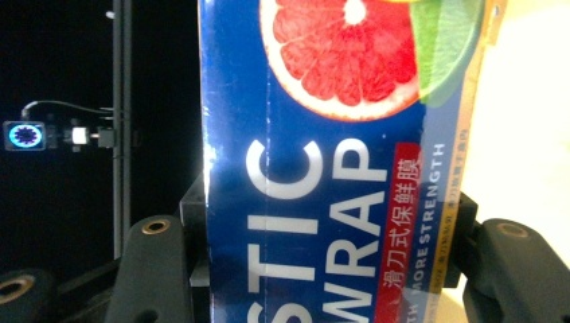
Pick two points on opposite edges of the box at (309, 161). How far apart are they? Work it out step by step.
Actual size: about 5.9 cm
Edges: (205, 161), (464, 161)
Size in the image = 464 - 205 = 259 px
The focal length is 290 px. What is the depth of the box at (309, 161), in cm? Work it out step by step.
Depth = focal length * actual size / size in the image = 290 * 5.9 / 259 = 6.6 cm
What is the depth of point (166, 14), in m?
0.784
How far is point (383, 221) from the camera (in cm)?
6.9
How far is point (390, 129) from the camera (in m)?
0.064
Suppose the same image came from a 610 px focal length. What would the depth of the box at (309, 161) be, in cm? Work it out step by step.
Depth = focal length * actual size / size in the image = 610 * 5.9 / 259 = 13.9 cm
